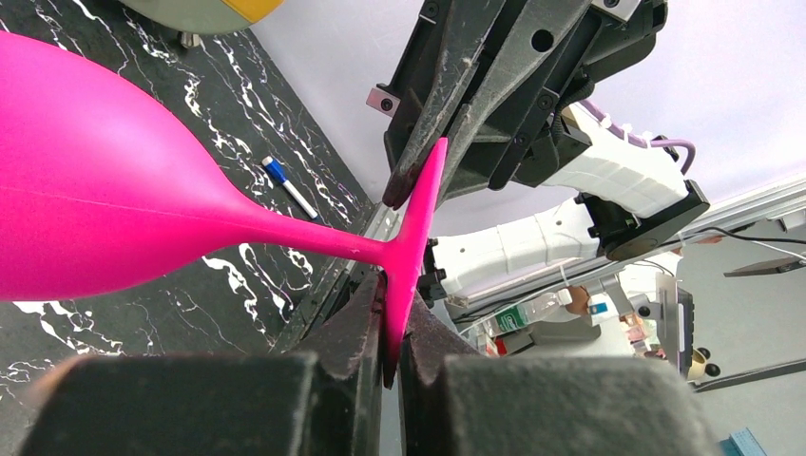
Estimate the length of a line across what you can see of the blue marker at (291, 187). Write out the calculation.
True span ≈ 10.7 cm
Edges: (264, 158), (316, 214)
Apparent span = √((316 - 264)² + (214 - 158)²) = 76 px
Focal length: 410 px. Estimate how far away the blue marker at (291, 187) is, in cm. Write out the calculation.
Distance = focal length · true span / apparent span = 410 · 10.7 / 76 = 57.7 cm
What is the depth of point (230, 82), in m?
0.572
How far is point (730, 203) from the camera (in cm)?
69.0
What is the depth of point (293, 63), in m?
0.732
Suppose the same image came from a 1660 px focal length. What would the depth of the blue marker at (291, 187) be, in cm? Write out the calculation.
Distance = focal length · true span / apparent span = 1660 · 10.7 / 76 = 233.7 cm
